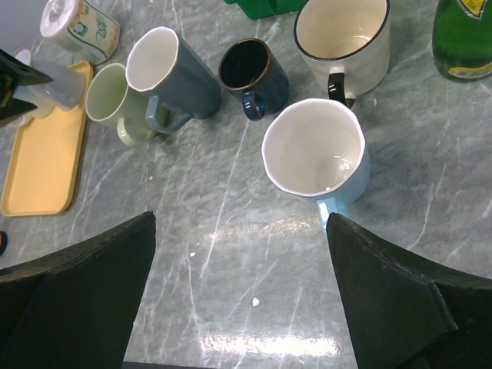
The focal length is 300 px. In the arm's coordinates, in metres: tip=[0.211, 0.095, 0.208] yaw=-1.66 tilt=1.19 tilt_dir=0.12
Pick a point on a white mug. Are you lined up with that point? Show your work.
White mug: pixel (315, 153)
Where the gripper would land, going straight down: (336, 243)
Error right in the image ≈ -0.008 m
Error up in the image ≈ 0.094 m
Image right, in the arm's axes = (cos(yaw), sin(yaw)) = (cos(-1.66), sin(-1.66)) = (-0.089, -0.996)
Image up, in the arm's axes = (-sin(yaw), cos(yaw)) = (0.996, -0.089)
Move = error right × image right + error up × image up = -0.008 × (-0.089, -0.996) + 0.094 × (0.996, -0.089) = (0.094, 0.000) m
New position = tip + move = (0.211, 0.095) + (0.094, 0.000) = (0.305, 0.095) m
Length of the move = √(0.094² + 0.000²) = 0.094 m
Lined up (within 0.02 m)? 0.094 ≥ 0.02, so no
